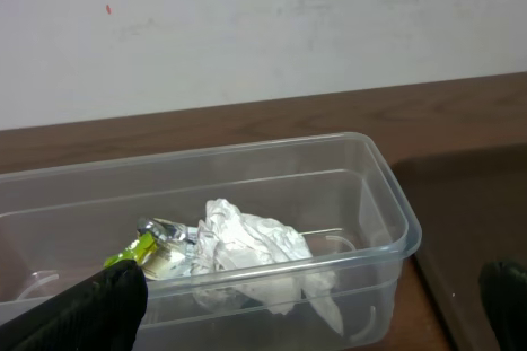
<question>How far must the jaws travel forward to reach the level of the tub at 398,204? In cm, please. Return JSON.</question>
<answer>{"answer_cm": 11.0}</answer>
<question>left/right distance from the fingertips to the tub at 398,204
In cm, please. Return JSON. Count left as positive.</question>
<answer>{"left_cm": -5.3}</answer>
